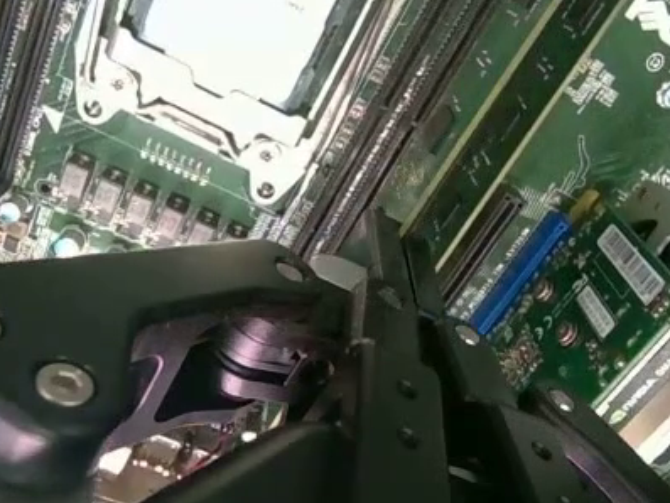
the spot at (645, 476) depth (from camera): 107 mm
the spot at (351, 103) observed depth: 198 mm
the spot at (351, 103) distance from the spot at (292, 301): 101 mm
